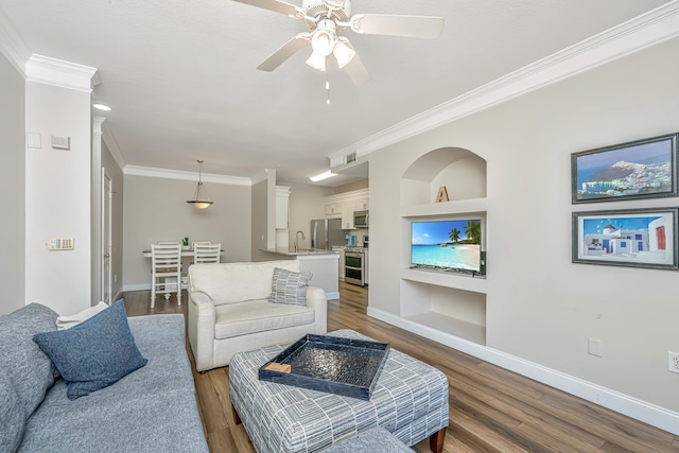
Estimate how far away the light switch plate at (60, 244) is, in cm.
247.1
